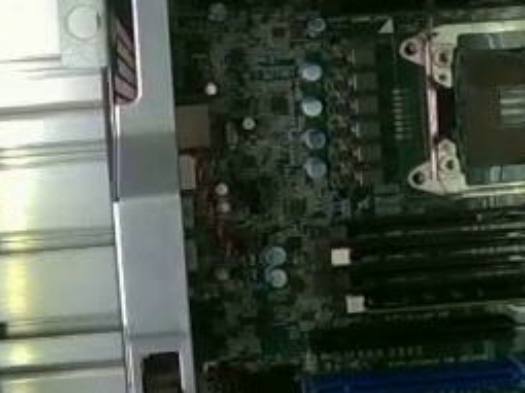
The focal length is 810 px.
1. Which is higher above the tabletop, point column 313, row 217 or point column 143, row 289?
Point column 143, row 289 is higher.
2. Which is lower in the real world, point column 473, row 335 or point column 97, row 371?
Point column 97, row 371 is lower.
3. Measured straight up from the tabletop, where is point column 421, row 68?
Its height is 2 centimetres.
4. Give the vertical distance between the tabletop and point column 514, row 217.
Its height is 2 centimetres.
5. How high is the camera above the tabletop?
It's 37 centimetres up.
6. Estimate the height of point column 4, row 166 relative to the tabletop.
Its height is 0 centimetres.
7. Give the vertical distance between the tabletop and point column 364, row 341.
It's 2 centimetres up.
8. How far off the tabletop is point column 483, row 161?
Its height is 2 centimetres.
